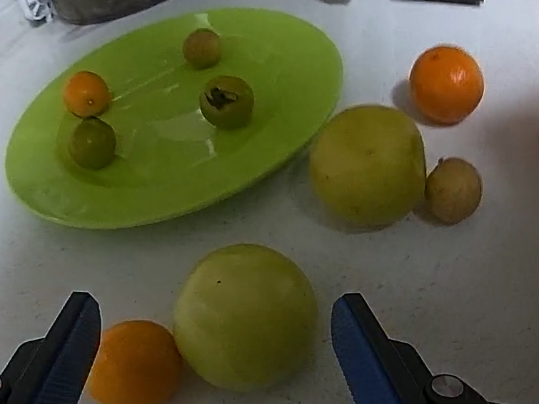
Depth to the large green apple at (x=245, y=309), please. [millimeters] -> 125 millimeters.
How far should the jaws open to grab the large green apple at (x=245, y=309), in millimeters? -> 45 millimeters.
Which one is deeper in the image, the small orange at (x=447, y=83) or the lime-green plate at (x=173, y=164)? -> The lime-green plate.
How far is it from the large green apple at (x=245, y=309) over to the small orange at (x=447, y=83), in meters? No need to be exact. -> 0.15 meters.
